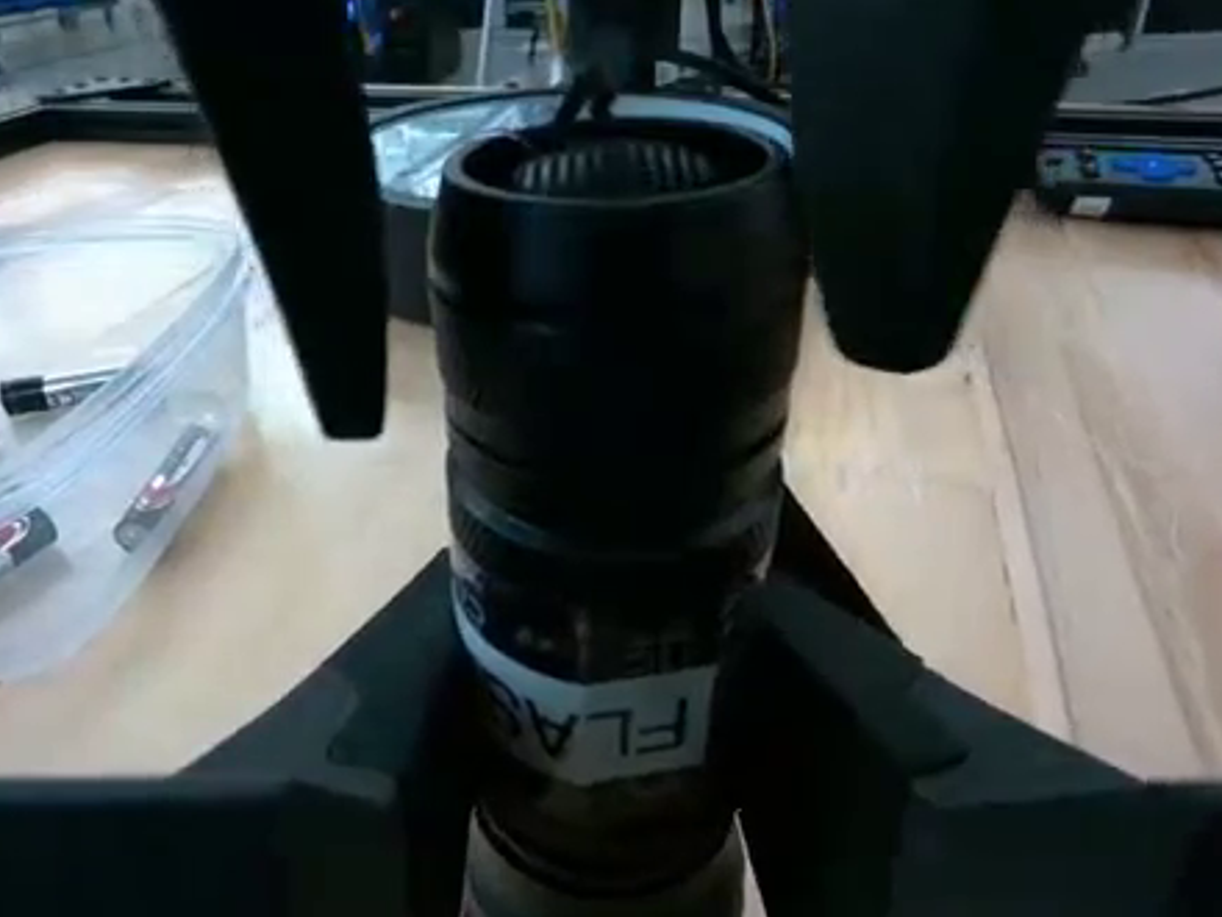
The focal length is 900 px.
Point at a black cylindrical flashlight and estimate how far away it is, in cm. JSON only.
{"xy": [617, 270], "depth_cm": 6.2}
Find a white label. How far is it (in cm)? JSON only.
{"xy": [617, 729], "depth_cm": 7.8}
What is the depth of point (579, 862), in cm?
8.4
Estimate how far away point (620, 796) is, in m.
0.08
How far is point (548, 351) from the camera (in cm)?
6.5
